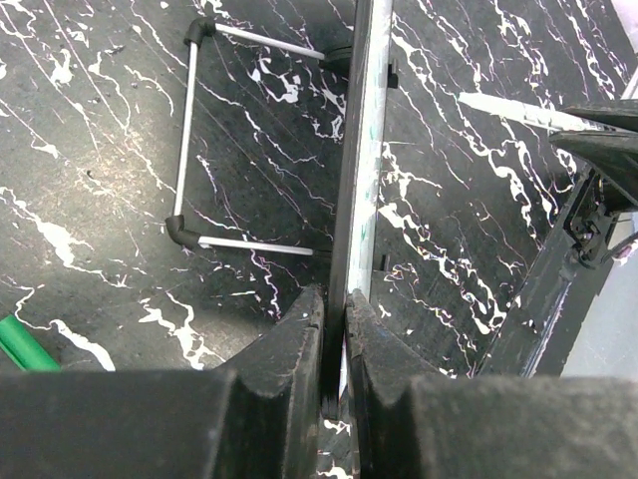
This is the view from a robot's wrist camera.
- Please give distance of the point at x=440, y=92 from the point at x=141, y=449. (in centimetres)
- Somewhere around 43.9 centimetres.
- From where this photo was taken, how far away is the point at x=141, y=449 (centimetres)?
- Roughly 3.0 centimetres.
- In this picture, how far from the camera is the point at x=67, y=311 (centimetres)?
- Maybe 25.7 centimetres.
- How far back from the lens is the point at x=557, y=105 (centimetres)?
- 51.8 centimetres.
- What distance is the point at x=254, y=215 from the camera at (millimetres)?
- Looks like 317 millimetres.
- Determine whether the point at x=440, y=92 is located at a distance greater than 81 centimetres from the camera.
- No
